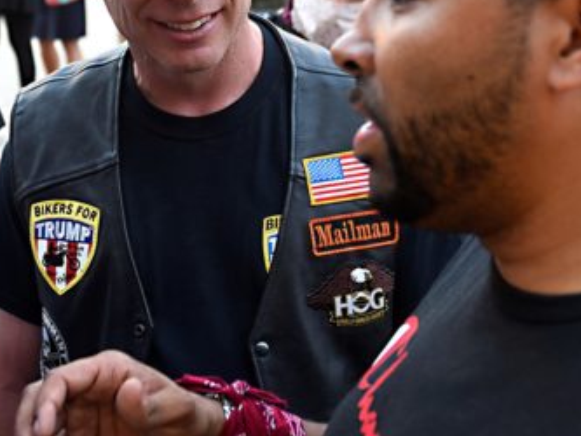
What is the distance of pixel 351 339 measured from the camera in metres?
2.31

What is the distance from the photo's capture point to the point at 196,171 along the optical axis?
230cm

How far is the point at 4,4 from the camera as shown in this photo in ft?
26.4

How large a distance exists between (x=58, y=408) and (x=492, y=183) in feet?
2.58

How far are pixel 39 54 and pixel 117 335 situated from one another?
855cm

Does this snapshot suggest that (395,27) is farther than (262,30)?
No

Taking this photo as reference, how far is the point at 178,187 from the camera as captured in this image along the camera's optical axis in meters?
2.30

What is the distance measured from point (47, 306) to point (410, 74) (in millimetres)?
1193

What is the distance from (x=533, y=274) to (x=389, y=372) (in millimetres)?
262

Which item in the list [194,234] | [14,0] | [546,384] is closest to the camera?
[546,384]

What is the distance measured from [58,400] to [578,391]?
2.87 ft

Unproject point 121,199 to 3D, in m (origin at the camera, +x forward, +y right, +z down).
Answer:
(2.27, -0.31, -0.03)

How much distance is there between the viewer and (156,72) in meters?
2.34

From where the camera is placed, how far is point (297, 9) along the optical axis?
410cm

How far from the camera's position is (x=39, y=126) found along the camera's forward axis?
93.2 inches

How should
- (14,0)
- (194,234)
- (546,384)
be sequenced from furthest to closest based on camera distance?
(14,0) → (194,234) → (546,384)

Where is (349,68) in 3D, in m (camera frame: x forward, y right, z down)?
(1.48, 0.07, -0.18)

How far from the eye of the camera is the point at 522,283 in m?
1.35

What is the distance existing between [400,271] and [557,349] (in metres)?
1.11

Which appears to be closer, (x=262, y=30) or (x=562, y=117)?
(x=562, y=117)

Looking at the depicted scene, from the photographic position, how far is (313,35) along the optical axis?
3925 mm

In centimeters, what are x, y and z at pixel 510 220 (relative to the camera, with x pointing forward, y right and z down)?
(135, 23, 0)
